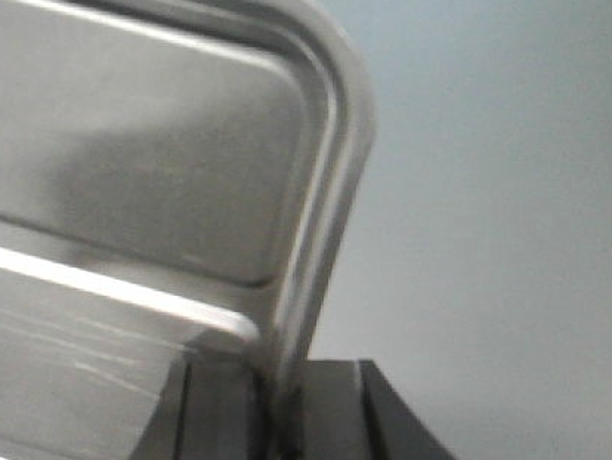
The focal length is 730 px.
1. the camera and the tray seen at (x=14, y=178) more than 0.06 meters apart?
Yes
2. I want to know how far the spot at pixel (x=12, y=68) is from the camera. Use m.
0.111
3. Give the depth of the spot at pixel (x=6, y=207) relative to the camera. Use m.
0.120
4. Along the viewing direction, how far away is the spot at pixel (x=73, y=82), in m?
0.110
